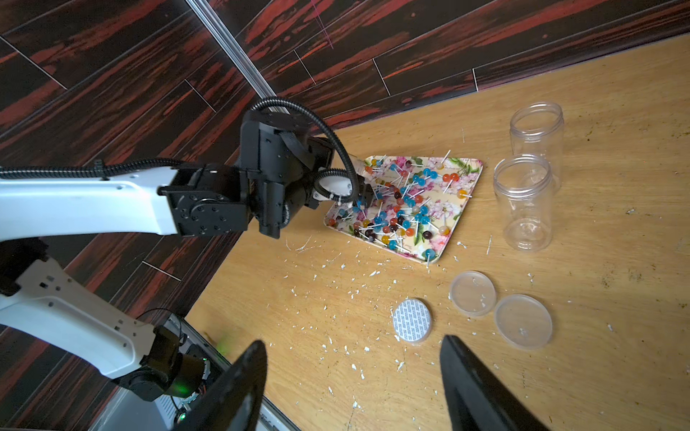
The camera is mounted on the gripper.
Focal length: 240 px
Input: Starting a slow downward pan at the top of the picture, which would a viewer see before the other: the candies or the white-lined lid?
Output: the candies
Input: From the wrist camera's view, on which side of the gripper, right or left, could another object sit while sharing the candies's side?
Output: right
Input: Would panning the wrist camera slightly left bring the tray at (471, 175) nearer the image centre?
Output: no
